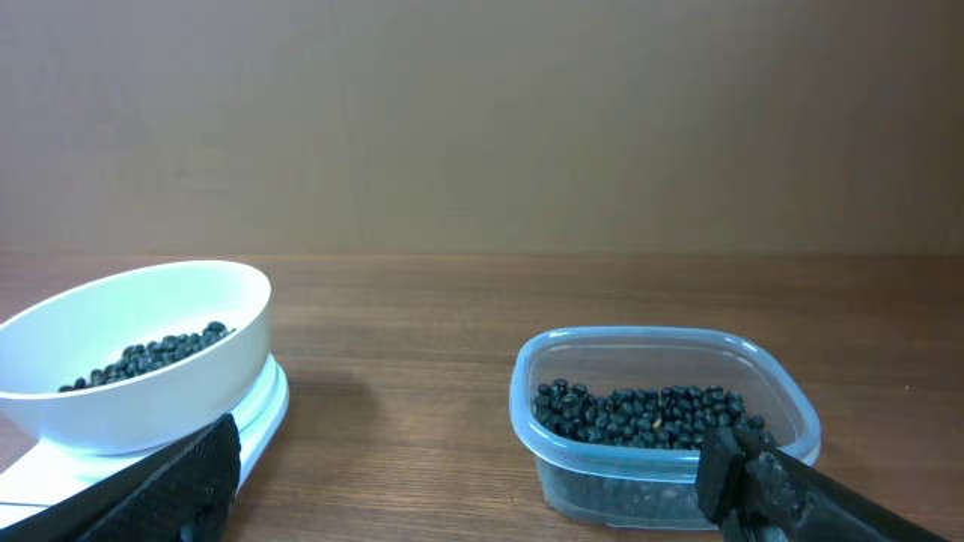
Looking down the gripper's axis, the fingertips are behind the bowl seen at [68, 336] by 221 mm.
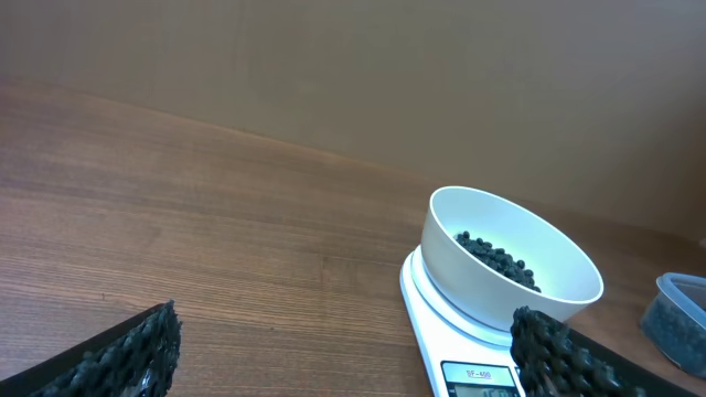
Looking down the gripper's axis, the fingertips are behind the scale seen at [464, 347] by 147 mm.
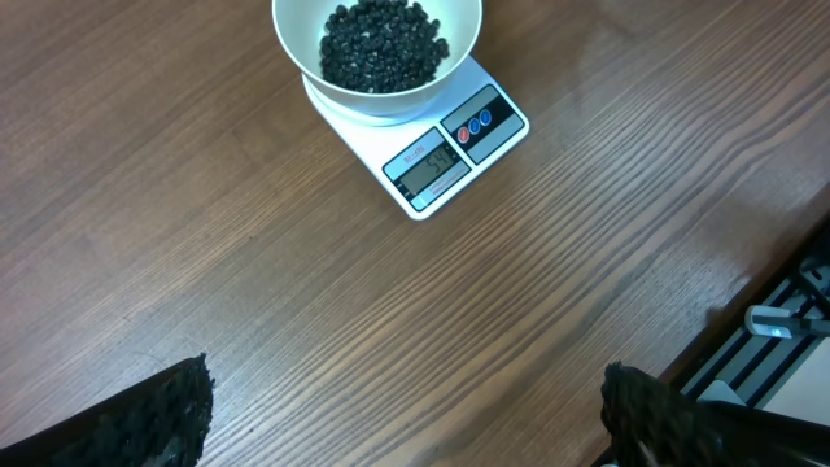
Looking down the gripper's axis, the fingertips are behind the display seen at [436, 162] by 313 mm.
